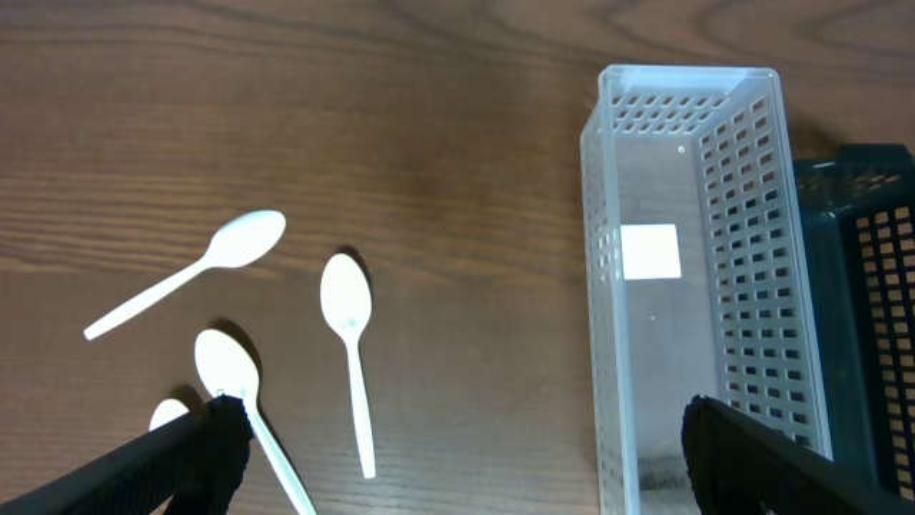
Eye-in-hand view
Measured against the claw, the black basket at pixel (855, 188) lies right.
The distance between the camera and the white basket at pixel (704, 334) comes out to 37.7 centimetres.
The spoon at pixel (246, 238) sits 32.3 centimetres from the gripper's fingertips.
The lateral move that lines the hand up with the white basket at pixel (704, 334) is 19.8 centimetres right.
The estimated depth of the black basket at pixel (855, 188) from the camera is 35.8 centimetres.
